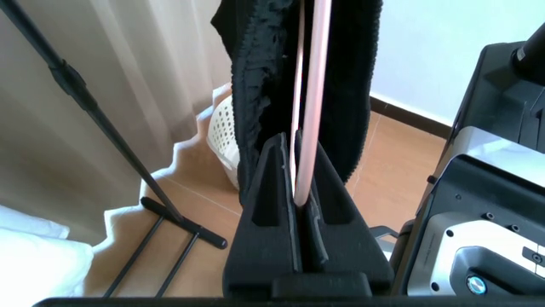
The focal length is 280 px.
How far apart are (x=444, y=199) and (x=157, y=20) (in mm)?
811

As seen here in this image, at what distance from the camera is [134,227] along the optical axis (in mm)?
1126

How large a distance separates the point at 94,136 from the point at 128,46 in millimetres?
267

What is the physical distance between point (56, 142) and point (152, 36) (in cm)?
37.7

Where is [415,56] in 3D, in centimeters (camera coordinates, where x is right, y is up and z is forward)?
(64.7, 43.1, 120.4)

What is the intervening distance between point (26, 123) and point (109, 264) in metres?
0.68

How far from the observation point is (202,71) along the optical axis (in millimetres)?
1081

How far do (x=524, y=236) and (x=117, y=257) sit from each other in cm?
120.5

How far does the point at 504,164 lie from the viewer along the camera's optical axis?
32.5 cm

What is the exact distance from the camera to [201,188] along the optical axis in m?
1.25

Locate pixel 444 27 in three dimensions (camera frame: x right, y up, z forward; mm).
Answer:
(681, 494, 1060)

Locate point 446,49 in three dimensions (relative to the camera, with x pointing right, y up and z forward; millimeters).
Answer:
(728, 433, 1117)

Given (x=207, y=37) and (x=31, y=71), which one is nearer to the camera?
(x=31, y=71)

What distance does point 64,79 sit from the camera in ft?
1.37

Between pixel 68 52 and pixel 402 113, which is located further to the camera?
pixel 402 113

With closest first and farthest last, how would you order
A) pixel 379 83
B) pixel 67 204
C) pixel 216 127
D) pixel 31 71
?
pixel 31 71, pixel 67 204, pixel 216 127, pixel 379 83

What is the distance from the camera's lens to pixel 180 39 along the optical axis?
2.917 feet

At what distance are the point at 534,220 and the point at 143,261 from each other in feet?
3.81

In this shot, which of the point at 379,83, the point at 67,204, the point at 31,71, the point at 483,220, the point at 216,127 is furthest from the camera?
the point at 379,83

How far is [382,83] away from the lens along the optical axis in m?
1.39

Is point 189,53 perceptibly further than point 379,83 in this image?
No

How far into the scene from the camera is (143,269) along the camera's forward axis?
1063mm

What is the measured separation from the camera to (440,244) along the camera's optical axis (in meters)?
0.30
